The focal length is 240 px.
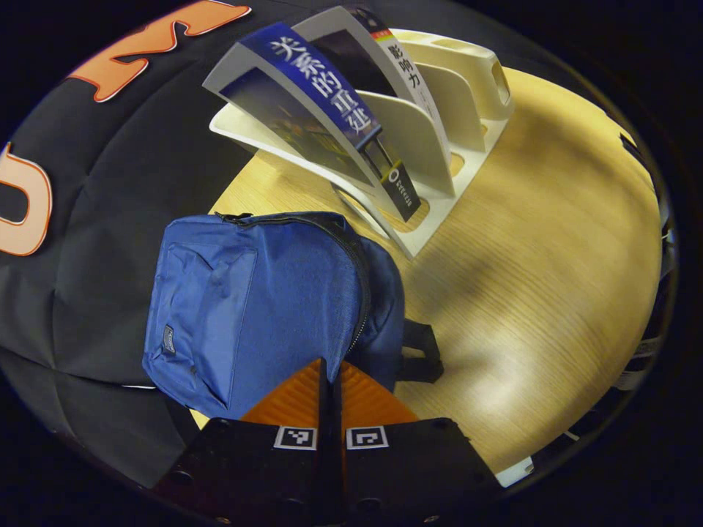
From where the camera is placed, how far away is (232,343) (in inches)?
8.61

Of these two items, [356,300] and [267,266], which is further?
[267,266]

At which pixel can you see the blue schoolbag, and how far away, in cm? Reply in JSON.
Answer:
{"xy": [253, 307], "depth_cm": 21.6}

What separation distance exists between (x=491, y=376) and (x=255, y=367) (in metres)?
0.233

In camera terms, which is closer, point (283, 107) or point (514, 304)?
point (283, 107)

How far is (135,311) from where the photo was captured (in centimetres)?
45.8

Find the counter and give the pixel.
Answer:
(535, 278)

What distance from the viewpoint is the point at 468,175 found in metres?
0.247

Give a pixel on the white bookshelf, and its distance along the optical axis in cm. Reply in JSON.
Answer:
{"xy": [435, 149], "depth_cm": 17.5}

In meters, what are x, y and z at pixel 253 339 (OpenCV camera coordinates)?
(-0.095, 0.085, 0.204)

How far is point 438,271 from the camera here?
0.235 meters

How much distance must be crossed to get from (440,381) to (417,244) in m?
0.166

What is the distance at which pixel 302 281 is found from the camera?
19.0 cm

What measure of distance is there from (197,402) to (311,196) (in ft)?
1.305

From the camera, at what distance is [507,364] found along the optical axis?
17.1 centimetres

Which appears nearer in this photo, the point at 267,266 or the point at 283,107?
the point at 283,107

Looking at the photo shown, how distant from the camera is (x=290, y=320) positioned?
0.185 m

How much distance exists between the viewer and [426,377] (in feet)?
0.629

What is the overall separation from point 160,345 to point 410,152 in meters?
0.465

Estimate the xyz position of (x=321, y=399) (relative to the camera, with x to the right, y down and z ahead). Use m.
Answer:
(-0.012, 0.072, 0.092)
